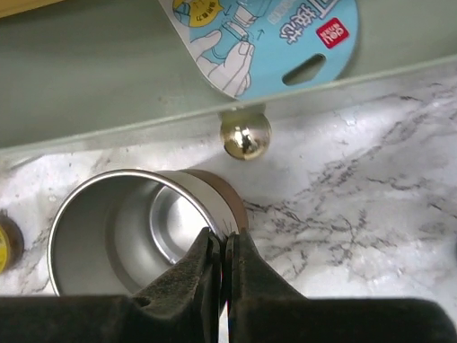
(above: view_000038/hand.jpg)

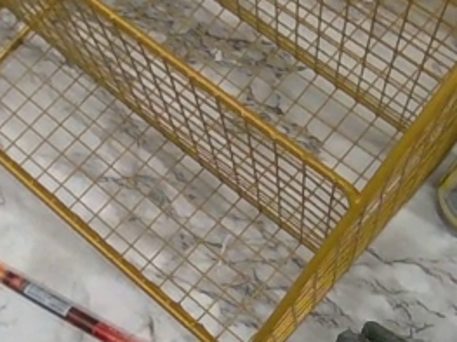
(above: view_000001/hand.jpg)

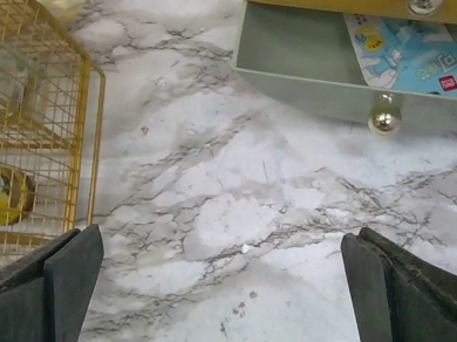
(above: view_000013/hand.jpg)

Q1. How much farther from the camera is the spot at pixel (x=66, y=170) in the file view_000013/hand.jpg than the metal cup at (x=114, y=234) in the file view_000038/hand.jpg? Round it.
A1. 18 centimeters

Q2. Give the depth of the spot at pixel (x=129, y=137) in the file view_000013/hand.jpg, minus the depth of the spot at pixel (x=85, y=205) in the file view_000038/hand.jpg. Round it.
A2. 24 centimeters

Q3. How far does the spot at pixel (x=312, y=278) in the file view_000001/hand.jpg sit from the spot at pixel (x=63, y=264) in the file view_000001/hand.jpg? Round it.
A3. 20 centimeters

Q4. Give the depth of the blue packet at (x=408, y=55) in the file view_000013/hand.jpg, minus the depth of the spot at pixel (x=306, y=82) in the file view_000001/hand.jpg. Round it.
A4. -7 centimeters

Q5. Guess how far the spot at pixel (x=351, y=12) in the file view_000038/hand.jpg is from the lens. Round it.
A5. 17 centimeters

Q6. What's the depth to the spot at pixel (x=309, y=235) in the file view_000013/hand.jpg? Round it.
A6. 37 centimeters

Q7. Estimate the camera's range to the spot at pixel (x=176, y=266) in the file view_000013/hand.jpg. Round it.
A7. 38 centimeters

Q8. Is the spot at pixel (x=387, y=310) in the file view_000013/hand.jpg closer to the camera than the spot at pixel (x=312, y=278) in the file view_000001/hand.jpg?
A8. Yes

